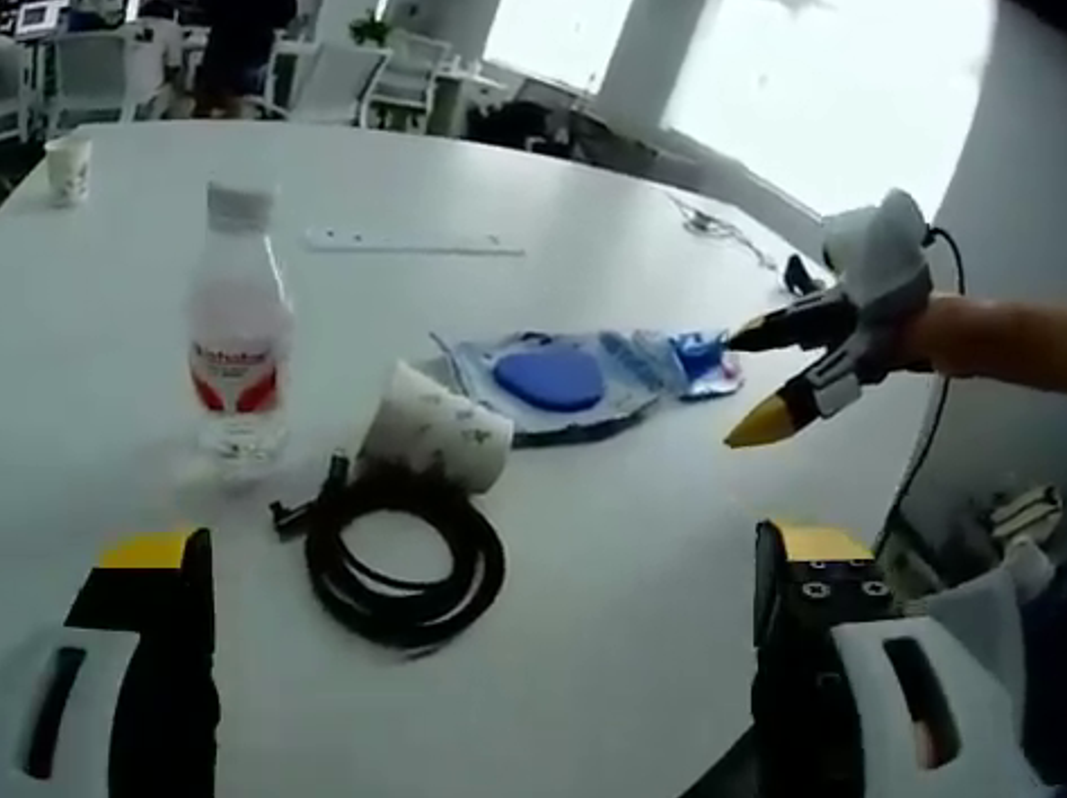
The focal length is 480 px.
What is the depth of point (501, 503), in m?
0.302
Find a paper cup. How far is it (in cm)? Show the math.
Pixel: (427, 427)
Edges: (377, 408), (503, 463)
Size in pixels = sqrt((503 - 377)^2 + (463 - 408)^2) = 137 px
Actual size ≈ 8.1 cm
Depth = focal length * actual size / size in pixels = 480 * 8.1 / 137 = 28.4 cm
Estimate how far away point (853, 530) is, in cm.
35.0
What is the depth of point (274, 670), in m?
0.173
